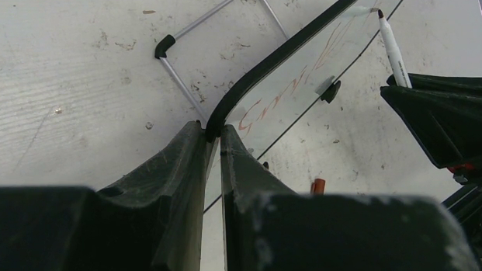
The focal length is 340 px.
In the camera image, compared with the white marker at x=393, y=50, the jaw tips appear lower.
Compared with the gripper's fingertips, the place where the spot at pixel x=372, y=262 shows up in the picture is lower.
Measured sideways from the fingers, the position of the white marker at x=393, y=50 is 5.6 inches right.
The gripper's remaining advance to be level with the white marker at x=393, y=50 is 4.7 inches.
